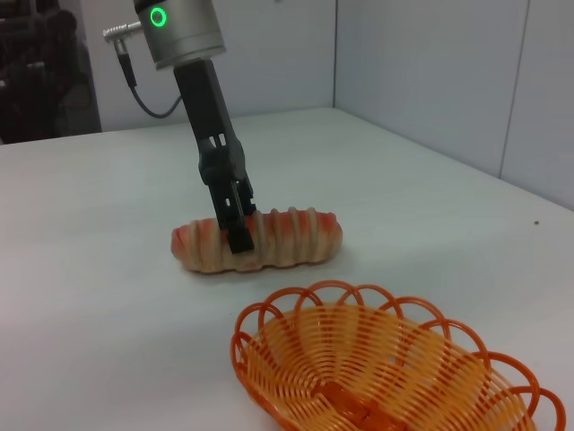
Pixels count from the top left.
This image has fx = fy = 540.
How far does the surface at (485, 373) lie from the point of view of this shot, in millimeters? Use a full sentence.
In camera coordinates, the surface at (485, 373) has a depth of 286 mm.
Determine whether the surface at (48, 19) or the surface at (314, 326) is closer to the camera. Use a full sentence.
In this photo, of the surface at (48, 19) and the surface at (314, 326), the one closer to the camera is the surface at (314, 326).
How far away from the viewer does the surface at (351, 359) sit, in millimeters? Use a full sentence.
The surface at (351, 359) is at a depth of 328 mm.
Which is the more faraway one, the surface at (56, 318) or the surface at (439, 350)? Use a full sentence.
Ranking the surface at (56, 318) and the surface at (439, 350) by depth, the farther comes out as the surface at (56, 318).
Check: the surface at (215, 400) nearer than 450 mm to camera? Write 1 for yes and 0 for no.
1
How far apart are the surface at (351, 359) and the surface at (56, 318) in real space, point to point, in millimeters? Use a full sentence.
The surface at (351, 359) and the surface at (56, 318) are 221 mm apart.
